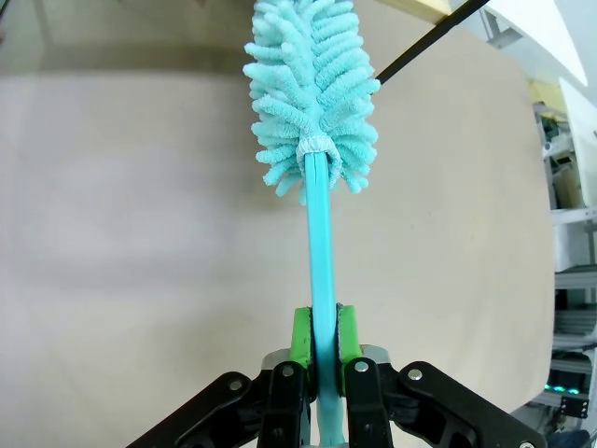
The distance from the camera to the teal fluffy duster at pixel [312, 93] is 13.9 centimeters.
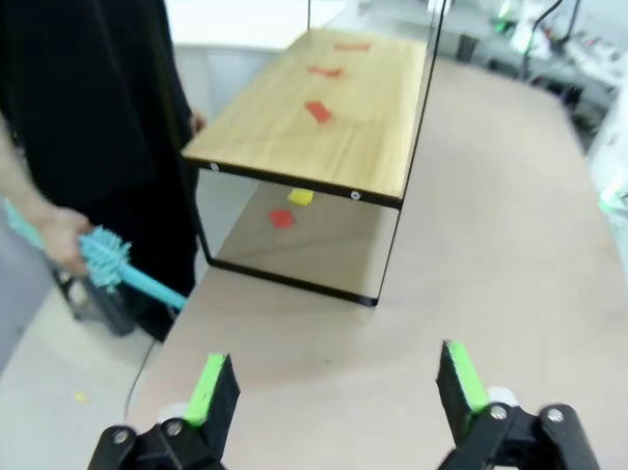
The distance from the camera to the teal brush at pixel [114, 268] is 56.9 centimeters.
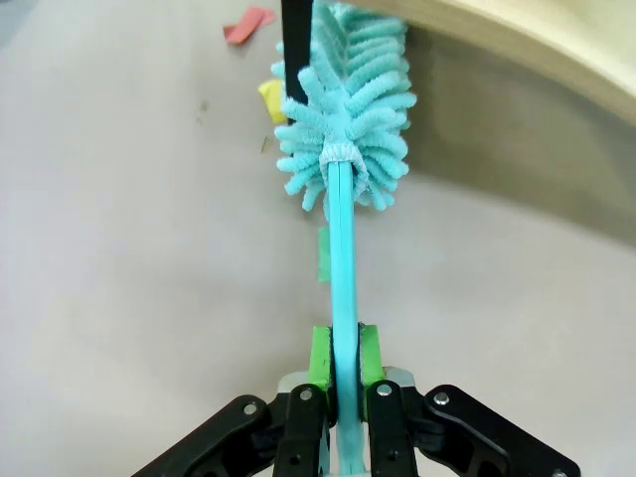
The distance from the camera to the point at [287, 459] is 8.0 centimeters.
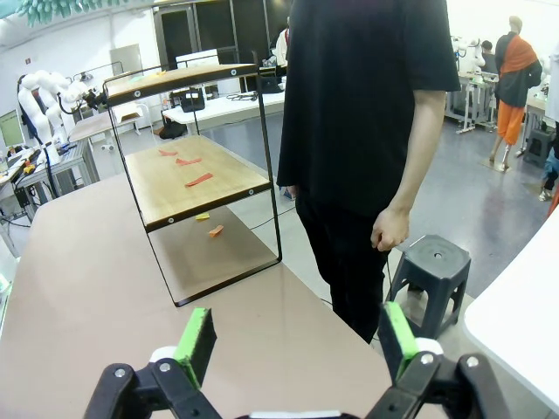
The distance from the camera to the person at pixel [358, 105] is 53.2 centimeters.
